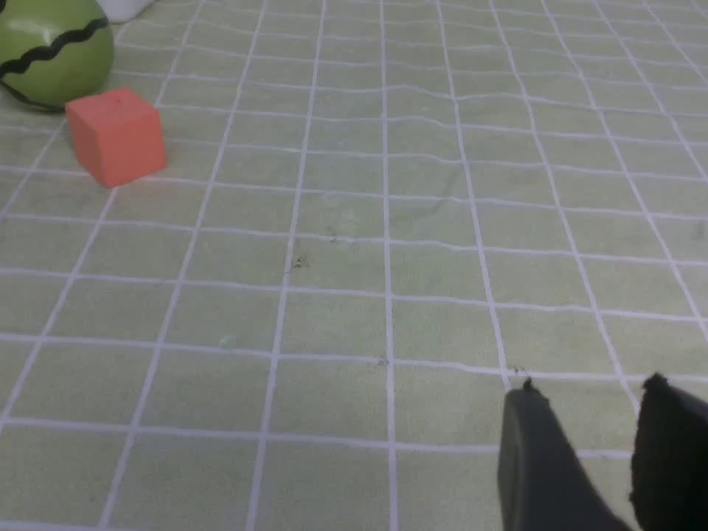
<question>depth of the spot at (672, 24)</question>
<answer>~59.6 centimeters</answer>
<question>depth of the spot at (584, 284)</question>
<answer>~34.6 centimeters</answer>
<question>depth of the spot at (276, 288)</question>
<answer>~32.9 centimeters</answer>
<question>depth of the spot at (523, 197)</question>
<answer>~39.9 centimeters</answer>
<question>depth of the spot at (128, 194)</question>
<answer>~38.0 centimeters</answer>
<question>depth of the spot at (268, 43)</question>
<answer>~52.9 centimeters</answer>
